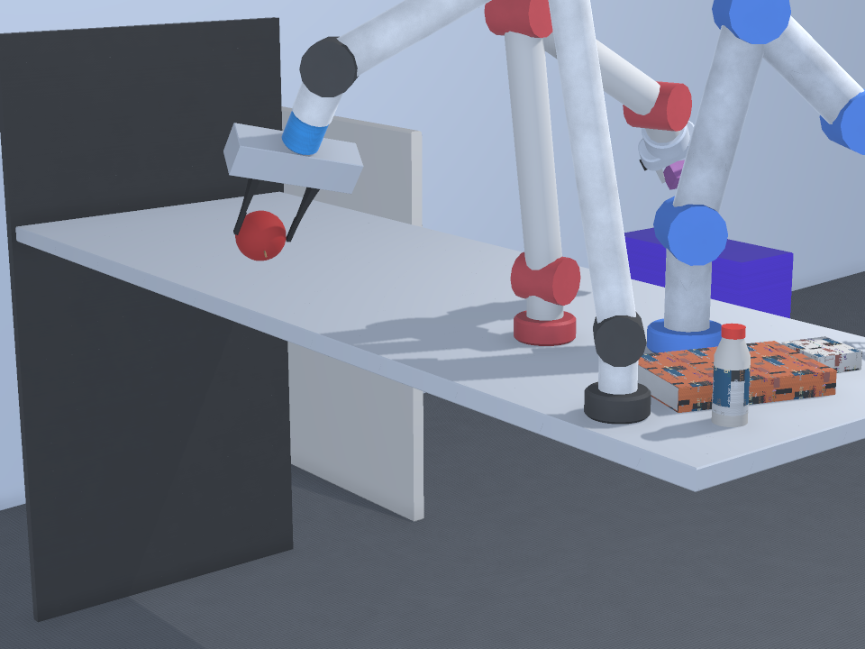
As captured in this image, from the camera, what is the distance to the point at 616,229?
2.061m

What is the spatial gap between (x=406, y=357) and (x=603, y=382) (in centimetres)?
38.6

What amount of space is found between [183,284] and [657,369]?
969mm

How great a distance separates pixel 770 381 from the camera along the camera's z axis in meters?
2.183

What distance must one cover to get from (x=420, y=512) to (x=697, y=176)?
1927 millimetres

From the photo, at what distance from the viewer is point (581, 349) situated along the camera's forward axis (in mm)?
2445

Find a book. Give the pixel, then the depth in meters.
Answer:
(768, 376), 2.188 meters

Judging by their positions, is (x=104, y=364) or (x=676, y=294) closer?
(x=676, y=294)

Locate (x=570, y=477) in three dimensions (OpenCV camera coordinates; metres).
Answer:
(0.366, 0.404, 4.417)

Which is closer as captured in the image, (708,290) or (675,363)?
(675,363)

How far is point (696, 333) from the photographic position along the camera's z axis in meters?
2.391

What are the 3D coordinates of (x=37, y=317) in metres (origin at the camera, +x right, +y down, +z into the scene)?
(-0.807, -0.014, 3.413)

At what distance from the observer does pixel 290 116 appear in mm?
1991

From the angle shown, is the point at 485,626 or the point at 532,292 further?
the point at 485,626

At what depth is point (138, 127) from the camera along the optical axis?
136.63 inches

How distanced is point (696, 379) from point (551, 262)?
1.174 ft

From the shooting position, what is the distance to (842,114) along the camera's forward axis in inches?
91.98

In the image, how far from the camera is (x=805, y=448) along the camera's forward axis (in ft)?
6.774
